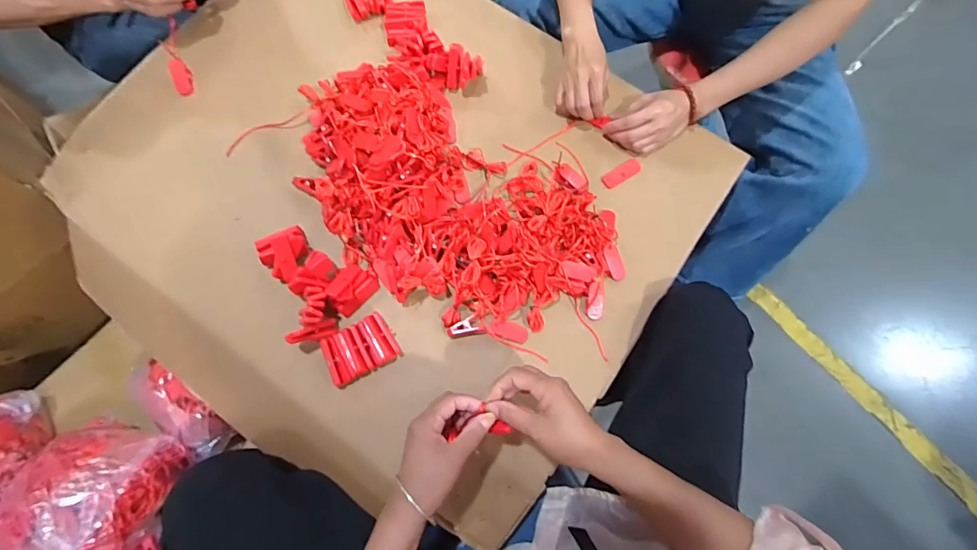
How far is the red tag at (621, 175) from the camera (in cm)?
64.3
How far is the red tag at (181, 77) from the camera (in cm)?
66.8
